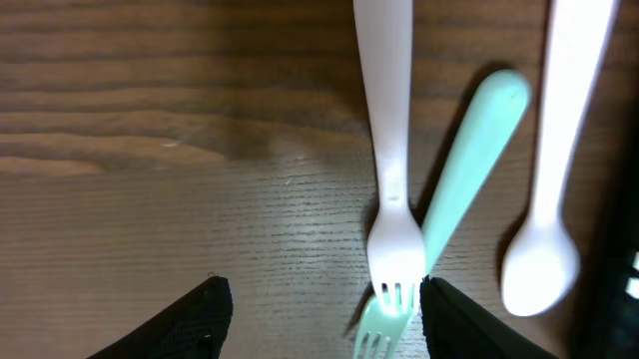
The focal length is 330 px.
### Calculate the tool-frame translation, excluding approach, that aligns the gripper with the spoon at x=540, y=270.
Right 10.3 centimeters; down 3.2 centimeters.

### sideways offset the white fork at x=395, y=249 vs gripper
Right 3.3 centimeters.

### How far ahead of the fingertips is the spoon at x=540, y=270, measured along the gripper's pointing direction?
4.6 centimeters.

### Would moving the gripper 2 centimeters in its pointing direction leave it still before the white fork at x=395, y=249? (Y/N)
Y.

